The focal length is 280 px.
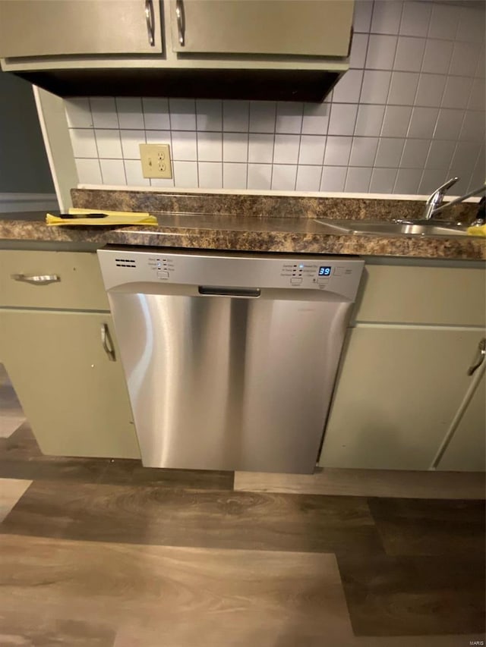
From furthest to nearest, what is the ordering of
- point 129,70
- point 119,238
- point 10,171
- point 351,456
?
point 10,171
point 351,456
point 129,70
point 119,238

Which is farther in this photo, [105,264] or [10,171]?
[10,171]

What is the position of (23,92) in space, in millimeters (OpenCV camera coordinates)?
(-1772, -1861, 2293)

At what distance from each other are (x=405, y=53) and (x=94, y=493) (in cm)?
197

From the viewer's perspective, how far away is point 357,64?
1.04 m

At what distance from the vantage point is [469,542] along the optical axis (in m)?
0.94

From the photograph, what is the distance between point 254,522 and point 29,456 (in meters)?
0.95

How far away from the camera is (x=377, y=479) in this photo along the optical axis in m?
1.14

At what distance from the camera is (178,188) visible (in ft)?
3.91

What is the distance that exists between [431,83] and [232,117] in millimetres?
759

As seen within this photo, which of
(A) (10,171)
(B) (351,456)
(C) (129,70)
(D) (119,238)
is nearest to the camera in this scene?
(D) (119,238)

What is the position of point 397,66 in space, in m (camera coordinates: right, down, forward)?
(0.57, -0.95, 1.05)

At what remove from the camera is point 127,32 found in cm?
77

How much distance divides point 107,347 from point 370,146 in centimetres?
124

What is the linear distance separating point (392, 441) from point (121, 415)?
3.17 ft

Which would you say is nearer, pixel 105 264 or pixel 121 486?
pixel 105 264

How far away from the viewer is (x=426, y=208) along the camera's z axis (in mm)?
1130

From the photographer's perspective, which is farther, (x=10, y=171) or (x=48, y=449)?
(x=10, y=171)

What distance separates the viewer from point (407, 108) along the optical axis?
3.60ft

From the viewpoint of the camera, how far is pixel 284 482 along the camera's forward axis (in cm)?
111

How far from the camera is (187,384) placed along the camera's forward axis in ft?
2.91

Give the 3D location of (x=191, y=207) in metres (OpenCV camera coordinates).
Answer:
(-0.21, -0.48, 1.18)

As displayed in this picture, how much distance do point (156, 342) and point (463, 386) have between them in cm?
96
